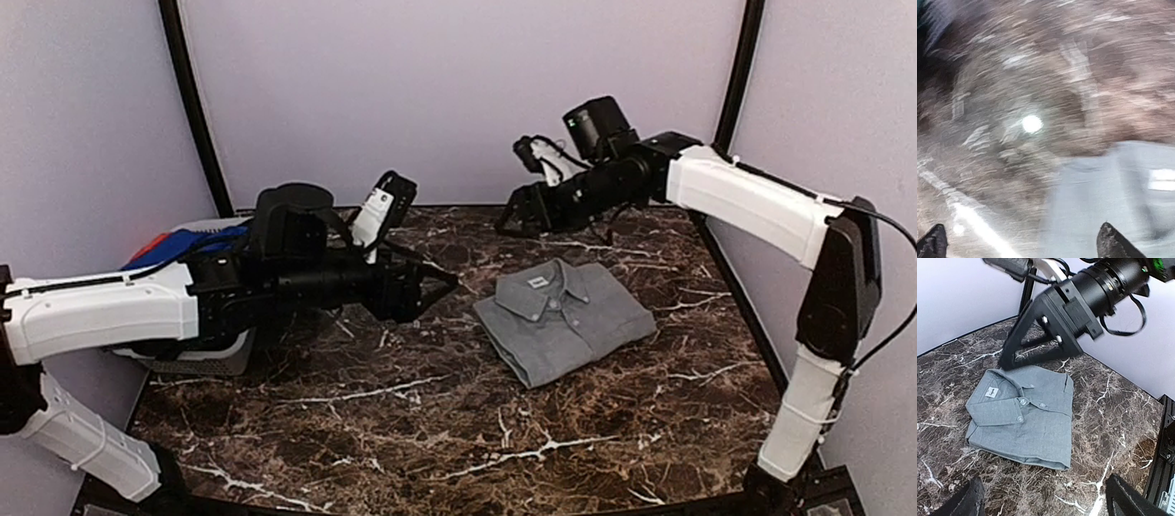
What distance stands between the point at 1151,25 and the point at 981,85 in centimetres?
30.9

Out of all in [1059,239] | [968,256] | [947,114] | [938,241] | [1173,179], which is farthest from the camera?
[947,114]

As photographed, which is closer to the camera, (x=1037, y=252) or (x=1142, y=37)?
(x=1037, y=252)

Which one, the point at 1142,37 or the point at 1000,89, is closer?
the point at 1142,37

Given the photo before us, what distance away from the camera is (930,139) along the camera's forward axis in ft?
1.305

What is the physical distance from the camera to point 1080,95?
333mm

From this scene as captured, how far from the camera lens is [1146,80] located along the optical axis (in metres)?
0.308

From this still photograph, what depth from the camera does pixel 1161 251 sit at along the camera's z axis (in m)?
0.247

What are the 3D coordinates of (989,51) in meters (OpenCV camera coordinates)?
(-0.105, -0.145, 0.407)

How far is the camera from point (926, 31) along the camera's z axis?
0.363 m

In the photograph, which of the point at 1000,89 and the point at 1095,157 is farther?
the point at 1000,89

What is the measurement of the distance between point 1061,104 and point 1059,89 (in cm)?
2.5

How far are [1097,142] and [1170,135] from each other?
0.103 metres

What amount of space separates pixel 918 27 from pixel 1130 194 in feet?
1.416

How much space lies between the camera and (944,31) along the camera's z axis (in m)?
0.467

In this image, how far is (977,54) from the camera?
41.4cm

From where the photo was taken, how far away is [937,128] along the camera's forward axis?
15.71 inches

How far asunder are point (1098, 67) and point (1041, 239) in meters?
0.262

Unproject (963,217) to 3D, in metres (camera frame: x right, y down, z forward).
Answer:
(-0.130, 0.145, 0.338)

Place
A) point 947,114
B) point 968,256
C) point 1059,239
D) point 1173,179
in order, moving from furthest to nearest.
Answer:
point 947,114
point 968,256
point 1059,239
point 1173,179

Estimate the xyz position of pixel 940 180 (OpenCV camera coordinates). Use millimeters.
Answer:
(-183, 92, 369)

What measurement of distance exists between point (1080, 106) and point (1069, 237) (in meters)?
0.182

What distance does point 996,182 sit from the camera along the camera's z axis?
33.7 centimetres
